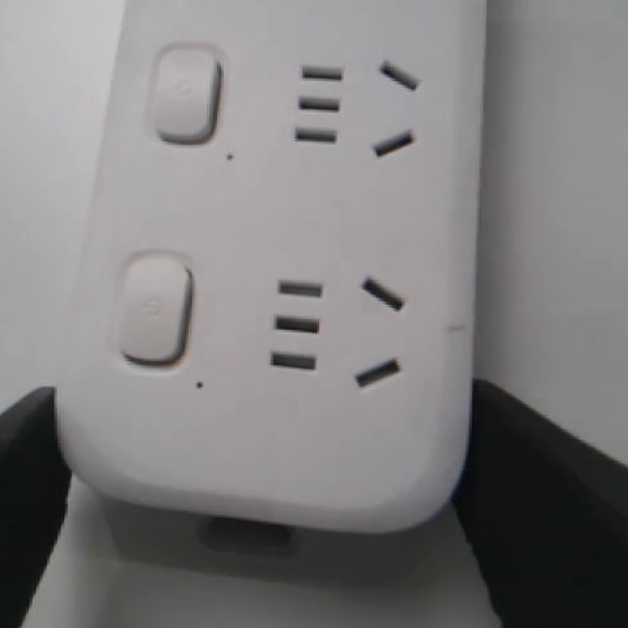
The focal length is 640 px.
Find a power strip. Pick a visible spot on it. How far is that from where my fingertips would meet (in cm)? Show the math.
Where the fingertips would meet: pixel (263, 456), depth ≈ 12.0 cm
Power strip: pixel (270, 356), depth ≈ 10.9 cm
Forward = object depth - fingertip depth = 10.9 - 12.0 = -1.1 cm
Right of the fingertips ≈ 0.1 cm
Down from the fingertips ≈ -2.0 cm
Straight-line distance = √(forward² + right² + down²) = √((-1.1)² + 0.1² + (-2.0)²) = 2.3 cm
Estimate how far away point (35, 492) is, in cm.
8.6
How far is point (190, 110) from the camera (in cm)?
12.2
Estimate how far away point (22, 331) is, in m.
0.145
